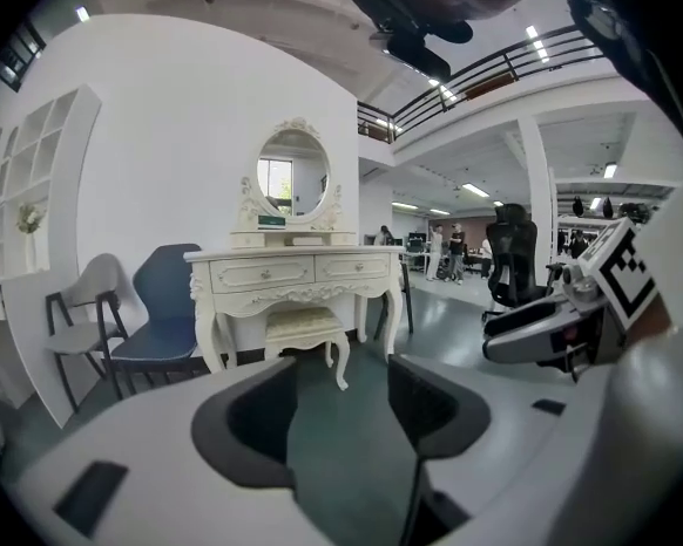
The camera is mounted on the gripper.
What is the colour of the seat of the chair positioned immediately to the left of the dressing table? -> The seat of that chair is blue.
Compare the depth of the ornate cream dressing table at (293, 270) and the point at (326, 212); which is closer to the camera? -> ornate cream dressing table at (293, 270)
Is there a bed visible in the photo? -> No, there is not.
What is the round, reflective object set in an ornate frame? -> A mirror.
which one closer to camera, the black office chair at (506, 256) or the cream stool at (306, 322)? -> cream stool
